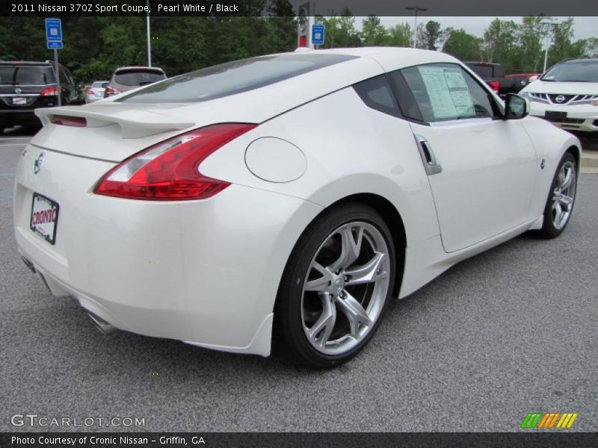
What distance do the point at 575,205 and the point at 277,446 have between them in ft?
15.9

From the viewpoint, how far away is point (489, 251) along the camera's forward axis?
398 cm

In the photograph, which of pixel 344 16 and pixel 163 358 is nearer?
pixel 163 358

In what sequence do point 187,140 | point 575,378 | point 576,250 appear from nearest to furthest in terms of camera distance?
point 187,140
point 575,378
point 576,250

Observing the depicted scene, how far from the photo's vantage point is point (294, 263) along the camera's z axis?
6.64 feet

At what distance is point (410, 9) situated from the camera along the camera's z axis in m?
29.1

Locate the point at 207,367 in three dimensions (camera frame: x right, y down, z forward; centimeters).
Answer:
(-41, 64, 233)

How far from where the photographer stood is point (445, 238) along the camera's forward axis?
2.75m

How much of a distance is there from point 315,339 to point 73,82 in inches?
552

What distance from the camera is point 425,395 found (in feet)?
7.04

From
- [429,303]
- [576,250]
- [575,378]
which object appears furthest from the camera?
[576,250]

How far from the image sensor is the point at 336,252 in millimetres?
2320

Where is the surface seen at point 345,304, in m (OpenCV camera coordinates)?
(0.21, 0.36, 2.33)

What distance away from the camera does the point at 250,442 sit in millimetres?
1870

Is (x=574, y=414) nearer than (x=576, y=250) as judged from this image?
Yes

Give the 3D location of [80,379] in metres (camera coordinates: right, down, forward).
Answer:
(-0.93, 0.66, 2.22)

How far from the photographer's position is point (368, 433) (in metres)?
1.92

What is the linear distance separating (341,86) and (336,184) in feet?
1.78

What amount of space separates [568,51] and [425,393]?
8299 cm

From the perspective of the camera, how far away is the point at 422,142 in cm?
259

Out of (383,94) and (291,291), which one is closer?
(291,291)

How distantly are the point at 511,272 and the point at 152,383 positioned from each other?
248 cm

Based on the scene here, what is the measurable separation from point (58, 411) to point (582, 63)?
11.6 m
